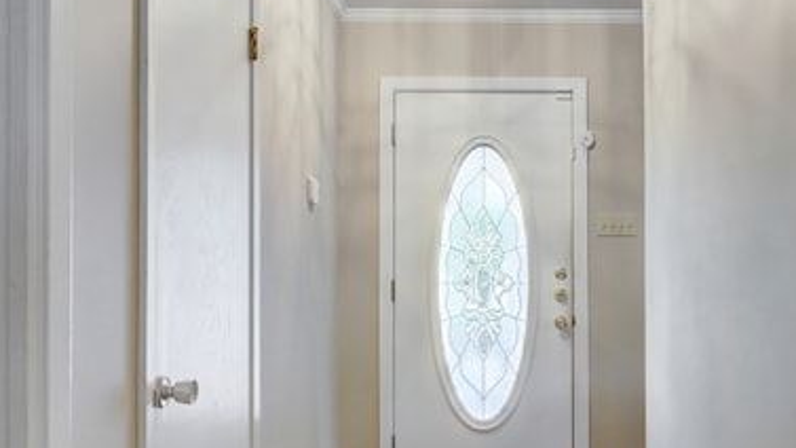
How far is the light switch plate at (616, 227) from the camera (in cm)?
370.3
